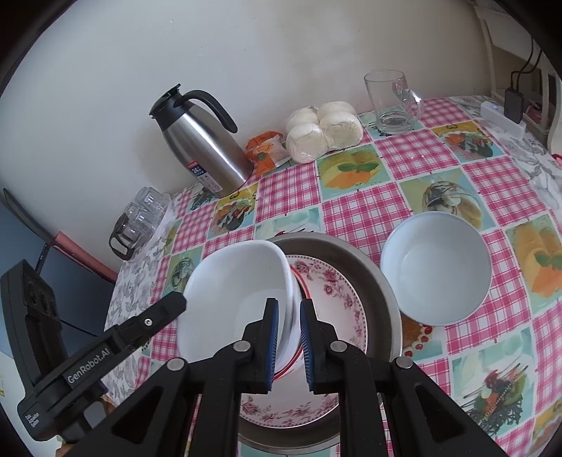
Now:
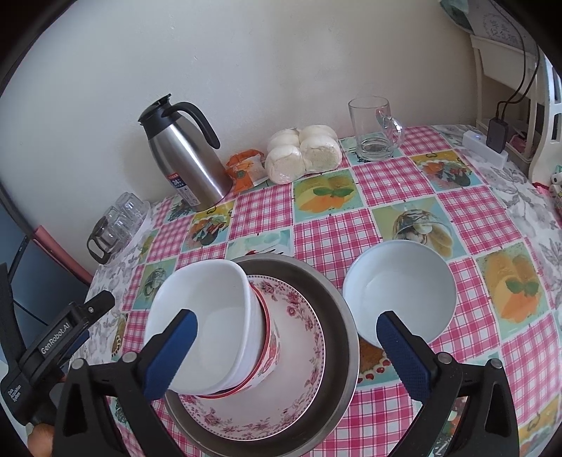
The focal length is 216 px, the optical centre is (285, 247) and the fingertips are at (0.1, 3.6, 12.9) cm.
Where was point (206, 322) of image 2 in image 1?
[242, 306]
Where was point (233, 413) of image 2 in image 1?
[272, 400]
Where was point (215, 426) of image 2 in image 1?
[254, 415]
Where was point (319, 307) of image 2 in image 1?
[357, 284]
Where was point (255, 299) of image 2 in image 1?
[294, 279]
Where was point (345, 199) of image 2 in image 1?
[371, 173]
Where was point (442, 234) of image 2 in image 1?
[470, 206]
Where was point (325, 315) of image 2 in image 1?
[364, 292]
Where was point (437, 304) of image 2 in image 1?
[472, 277]
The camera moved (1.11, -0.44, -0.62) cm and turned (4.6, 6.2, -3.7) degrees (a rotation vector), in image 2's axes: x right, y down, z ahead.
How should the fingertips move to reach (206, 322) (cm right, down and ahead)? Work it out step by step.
Match in image 1: (242, 306)
Lens distortion: small
Corrected for the turn = (242, 306) rotated by (-4.6, -6.2, 3.7) degrees = (211, 323)
Disparity in x = 211 - 206 = 5 px, too small to triangulate
Estimated depth ~ 20.1 cm
Right of the camera ~ -8.1 cm
Down from the camera ~ 7.6 cm
Offset = (right, down, depth) - fingertips = (-8.1, 7.6, 20.1) - (0.1, 3.6, 12.9) = (-8.2, 4.0, 7.2) cm
Between the fingers? no
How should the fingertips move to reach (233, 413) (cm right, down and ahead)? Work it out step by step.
Match in image 1: (272, 400)
Lens distortion: too large to triangulate
Estimated depth ~ 16.9 cm
Right of the camera ~ -5.3 cm
Down from the camera ~ 17.1 cm
Offset = (right, down, depth) - fingertips = (-5.3, 17.1, 16.9) - (0.1, 3.6, 12.9) = (-5.4, 13.5, 4.0) cm
Between the fingers? no
